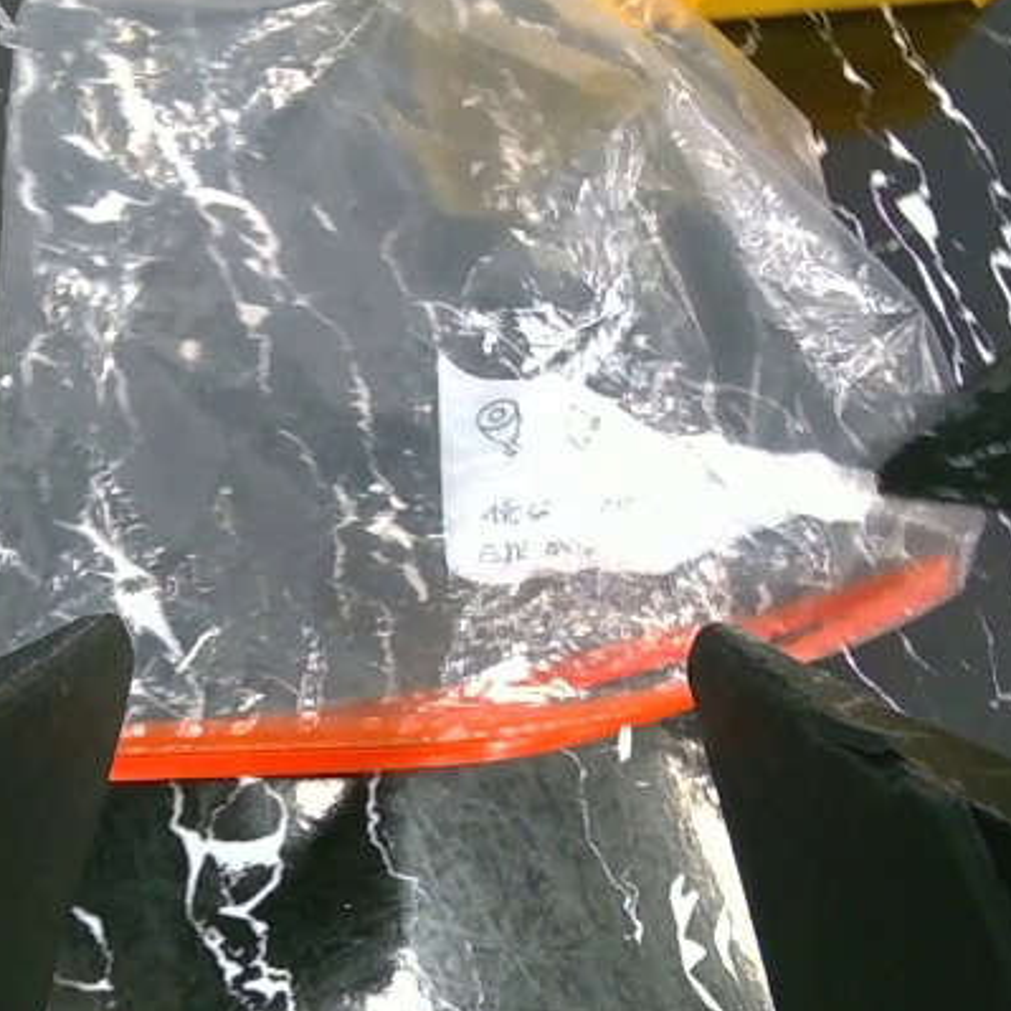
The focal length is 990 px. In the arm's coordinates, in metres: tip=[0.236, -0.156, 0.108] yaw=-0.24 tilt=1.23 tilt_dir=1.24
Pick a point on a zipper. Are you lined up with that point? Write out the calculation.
Zipper: pixel (470, 713)
Spot straight below the gripper: (306, 736)
Error right in the image ≈ 0.041 m
Error up in the image ≈ 0.008 m
Image right, in the arm's axes = (cos(yaw), sin(yaw)) = (cos(-0.24), sin(-0.24)) = (0.971, -0.238)
Image up, in the arm's axes = (-sin(yaw), cos(yaw)) = (0.238, 0.971)
Move = error right × image right + error up × image up = 0.041 × (0.971, -0.238) + 0.008 × (0.238, 0.971) = (0.042, -0.002) m
New position = tip + move = (0.236, -0.156) + (0.042, -0.002) = (0.278, -0.158) m
Distance to move = √(0.042² + (-0.002)²) = 0.042 m
Lined up (within 0.02 m)? 0.042 ≥ 0.02, so no
